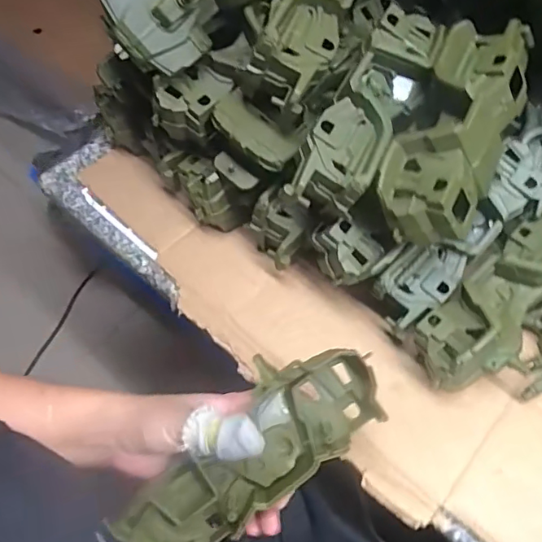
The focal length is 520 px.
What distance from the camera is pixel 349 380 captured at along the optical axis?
1.149 feet

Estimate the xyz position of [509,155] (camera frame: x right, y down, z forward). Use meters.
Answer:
(0.200, -0.097, 0.410)

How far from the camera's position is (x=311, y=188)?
1.246 ft

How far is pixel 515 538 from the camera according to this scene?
0.378 metres

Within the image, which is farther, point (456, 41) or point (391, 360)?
point (391, 360)

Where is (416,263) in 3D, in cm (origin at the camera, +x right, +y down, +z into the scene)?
(11.9, -0.6, 41.4)

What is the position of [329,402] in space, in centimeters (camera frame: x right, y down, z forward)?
(4.0, 8.7, 35.2)

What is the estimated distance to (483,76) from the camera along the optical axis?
14.00 inches

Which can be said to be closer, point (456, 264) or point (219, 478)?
point (219, 478)

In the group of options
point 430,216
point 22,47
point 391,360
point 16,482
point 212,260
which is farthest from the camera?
point 22,47

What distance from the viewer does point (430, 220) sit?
1.113 feet

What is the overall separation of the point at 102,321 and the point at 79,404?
3.361 ft

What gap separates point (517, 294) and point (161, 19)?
350 millimetres

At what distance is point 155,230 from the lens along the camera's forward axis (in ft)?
1.724

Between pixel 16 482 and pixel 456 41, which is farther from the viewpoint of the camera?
pixel 456 41

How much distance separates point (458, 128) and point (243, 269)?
0.790ft

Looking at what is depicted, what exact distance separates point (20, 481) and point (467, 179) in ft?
1.025

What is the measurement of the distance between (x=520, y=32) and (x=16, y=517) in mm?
444

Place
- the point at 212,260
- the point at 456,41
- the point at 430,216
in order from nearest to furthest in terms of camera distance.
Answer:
the point at 430,216
the point at 456,41
the point at 212,260

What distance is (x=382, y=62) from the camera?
0.379 meters

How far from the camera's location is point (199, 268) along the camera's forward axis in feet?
1.642

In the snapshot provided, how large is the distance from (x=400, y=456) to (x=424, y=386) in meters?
0.061

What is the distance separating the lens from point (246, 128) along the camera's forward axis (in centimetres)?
41.9
